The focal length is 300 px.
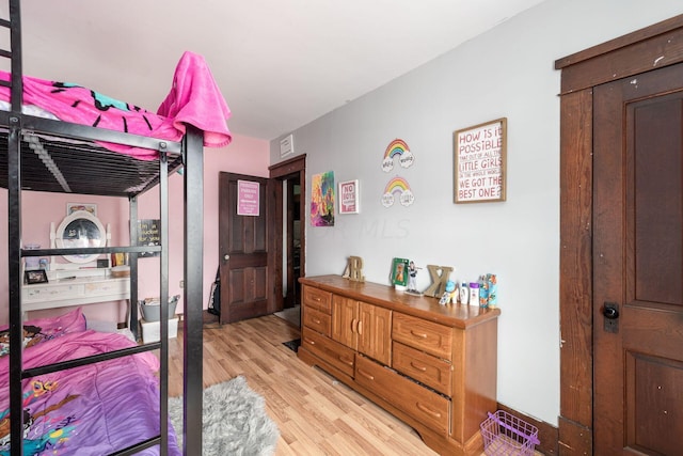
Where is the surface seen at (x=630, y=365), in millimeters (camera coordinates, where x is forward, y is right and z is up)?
(1479, 1421, -678)

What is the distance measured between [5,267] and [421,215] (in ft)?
13.7

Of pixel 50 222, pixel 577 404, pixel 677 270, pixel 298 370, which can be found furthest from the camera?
pixel 50 222

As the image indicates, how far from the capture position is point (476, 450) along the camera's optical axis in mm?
1717

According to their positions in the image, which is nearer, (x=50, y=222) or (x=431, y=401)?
(x=431, y=401)

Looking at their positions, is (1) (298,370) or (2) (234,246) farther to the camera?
(2) (234,246)

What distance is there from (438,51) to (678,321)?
2.09 metres

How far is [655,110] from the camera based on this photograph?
142cm

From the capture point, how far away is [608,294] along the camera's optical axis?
5.06 feet

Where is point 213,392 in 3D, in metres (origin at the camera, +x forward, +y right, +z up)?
(2.26, -0.96, -1.24)

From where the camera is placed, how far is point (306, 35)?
80.7 inches

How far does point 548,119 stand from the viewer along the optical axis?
5.65ft

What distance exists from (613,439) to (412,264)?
143 cm

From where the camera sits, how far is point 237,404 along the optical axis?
2.13 metres

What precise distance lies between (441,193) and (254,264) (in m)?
2.90

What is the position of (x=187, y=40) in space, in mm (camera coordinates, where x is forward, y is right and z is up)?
(2061, -1058, 1289)

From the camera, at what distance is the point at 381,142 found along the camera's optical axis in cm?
272

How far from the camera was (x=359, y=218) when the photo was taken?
2961mm

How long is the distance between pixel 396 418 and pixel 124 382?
1661mm

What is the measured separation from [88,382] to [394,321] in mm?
1790

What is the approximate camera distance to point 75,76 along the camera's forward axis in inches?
99.9

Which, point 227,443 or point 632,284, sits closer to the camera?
point 632,284

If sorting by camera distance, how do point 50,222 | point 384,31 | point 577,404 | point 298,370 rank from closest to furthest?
point 577,404, point 384,31, point 298,370, point 50,222
